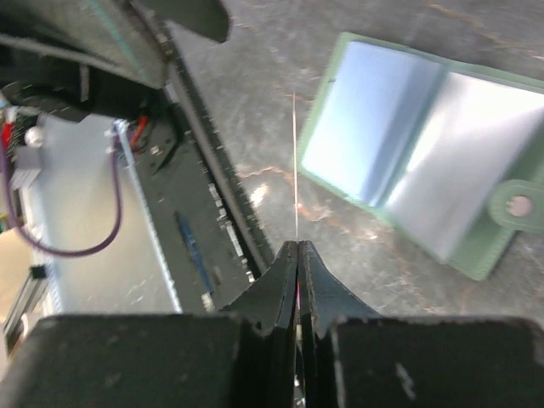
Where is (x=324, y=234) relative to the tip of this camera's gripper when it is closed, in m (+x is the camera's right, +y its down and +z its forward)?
(0.028, 0.005, 0.120)

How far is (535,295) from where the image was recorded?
17.3 centimetres

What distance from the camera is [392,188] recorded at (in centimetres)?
22.3

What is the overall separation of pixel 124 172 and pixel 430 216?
0.416m

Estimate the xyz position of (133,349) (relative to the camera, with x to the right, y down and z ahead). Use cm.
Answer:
(-1.2, 1.3, 3.3)

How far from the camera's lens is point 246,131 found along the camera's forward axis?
33.3 centimetres

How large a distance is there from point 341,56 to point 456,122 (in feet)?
0.341

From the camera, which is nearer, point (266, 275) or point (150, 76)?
point (266, 275)

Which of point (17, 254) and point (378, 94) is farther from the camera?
point (17, 254)

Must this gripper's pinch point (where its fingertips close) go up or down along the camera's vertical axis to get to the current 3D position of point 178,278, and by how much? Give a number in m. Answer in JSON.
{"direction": "down", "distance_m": 0.062}

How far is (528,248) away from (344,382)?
192mm

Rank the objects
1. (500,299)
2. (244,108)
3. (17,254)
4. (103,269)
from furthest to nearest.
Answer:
1. (17,254)
2. (103,269)
3. (244,108)
4. (500,299)

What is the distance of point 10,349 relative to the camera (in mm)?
825

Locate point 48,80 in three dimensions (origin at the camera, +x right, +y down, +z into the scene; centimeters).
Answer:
(-20.3, -11.3, 35.2)

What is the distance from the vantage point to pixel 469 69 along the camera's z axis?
197 millimetres

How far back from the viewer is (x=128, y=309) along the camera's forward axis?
483 mm

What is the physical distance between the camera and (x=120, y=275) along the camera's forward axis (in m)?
0.503

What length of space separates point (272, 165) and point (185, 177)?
127 mm

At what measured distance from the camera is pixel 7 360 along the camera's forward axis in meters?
0.813

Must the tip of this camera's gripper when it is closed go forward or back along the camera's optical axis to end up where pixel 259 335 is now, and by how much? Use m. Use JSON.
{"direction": "back", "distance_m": 0.108}

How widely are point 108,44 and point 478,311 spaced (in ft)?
0.707

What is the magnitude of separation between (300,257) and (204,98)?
300 millimetres

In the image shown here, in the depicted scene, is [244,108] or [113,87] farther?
[113,87]

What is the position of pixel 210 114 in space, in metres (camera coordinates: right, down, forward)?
(-0.061, -0.090, 0.374)

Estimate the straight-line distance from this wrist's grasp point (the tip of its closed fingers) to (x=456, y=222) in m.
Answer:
0.088

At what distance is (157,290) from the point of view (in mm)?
433

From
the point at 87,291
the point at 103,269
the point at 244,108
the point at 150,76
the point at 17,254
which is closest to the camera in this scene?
the point at 150,76
